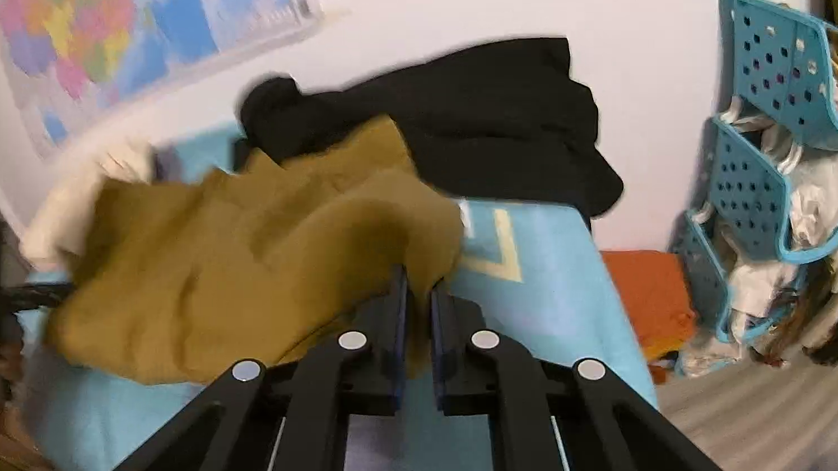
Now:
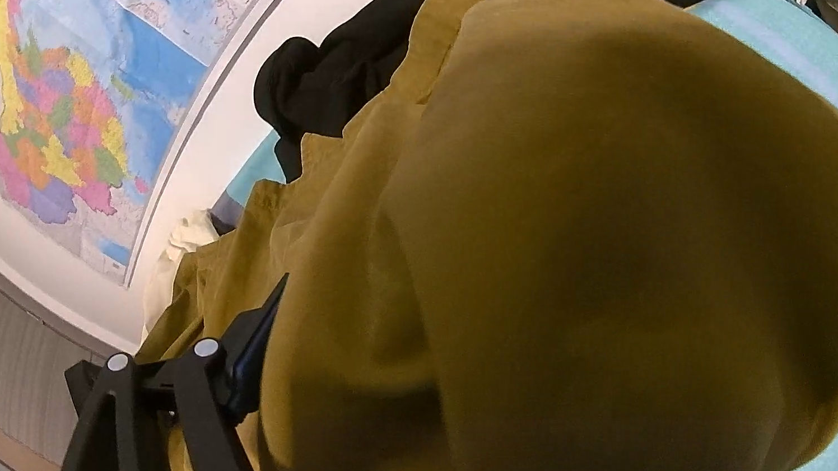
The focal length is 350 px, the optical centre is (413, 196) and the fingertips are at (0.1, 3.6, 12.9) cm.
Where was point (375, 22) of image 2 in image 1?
[343, 106]
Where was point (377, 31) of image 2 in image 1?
[343, 112]
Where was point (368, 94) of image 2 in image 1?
[312, 154]
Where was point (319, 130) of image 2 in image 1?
[271, 152]
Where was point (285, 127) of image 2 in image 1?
[251, 138]
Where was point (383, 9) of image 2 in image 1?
[349, 103]
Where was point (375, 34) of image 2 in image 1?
[341, 113]
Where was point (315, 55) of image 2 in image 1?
[295, 102]
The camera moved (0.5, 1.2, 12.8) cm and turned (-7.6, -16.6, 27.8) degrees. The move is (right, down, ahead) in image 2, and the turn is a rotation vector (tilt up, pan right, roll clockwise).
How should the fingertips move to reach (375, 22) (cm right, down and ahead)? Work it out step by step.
In image 1: (343, 106)
Lens distortion: too large to triangulate
Depth by eye ≈ 23.2 cm
Right of the camera ≈ -2.8 cm
Down from the camera ≈ -12.7 cm
From the fingertips = (right, down, depth) − fingertips = (-2.8, -12.7, 23.2) − (0.1, 3.6, 12.9) = (-2.9, -16.3, 10.3) cm
If I closed now, would that point be between the fingertips? no
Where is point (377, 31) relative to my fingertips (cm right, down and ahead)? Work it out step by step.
In image 1: (343, 112)
Lens distortion: too large to triangulate
Depth by eye ≈ 22.7 cm
Right of the camera ≈ -2.6 cm
Down from the camera ≈ -11.8 cm
From the fingertips = (right, down, depth) − fingertips = (-2.6, -11.8, 22.7) − (0.1, 3.6, 12.9) = (-2.7, -15.4, 9.8) cm
If I closed now, would that point be between the fingertips? no
